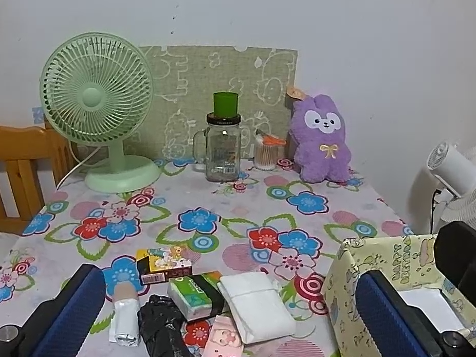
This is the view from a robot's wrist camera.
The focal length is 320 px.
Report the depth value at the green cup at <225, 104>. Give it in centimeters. 63.4 cm
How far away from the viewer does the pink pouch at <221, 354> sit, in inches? 11.5 in
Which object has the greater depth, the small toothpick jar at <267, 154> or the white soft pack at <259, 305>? The small toothpick jar
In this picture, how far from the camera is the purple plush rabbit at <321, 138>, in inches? 27.1 in
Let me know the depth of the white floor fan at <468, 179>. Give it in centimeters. 69.3 cm
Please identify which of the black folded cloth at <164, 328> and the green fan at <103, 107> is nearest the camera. The black folded cloth
